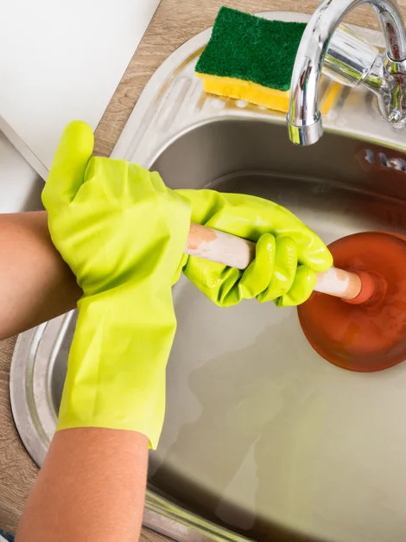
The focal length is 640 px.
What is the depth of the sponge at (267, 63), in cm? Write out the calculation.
Edges: (197, 59), (338, 88)
Physical size ≈ 17.2 cm
Apparent size = √((338 − 197)² + (88 − 59)²) = 144 px
Depth = focal length × physical size ÷ apparent size = 640 × 17.2 ÷ 144 = 76.4 cm
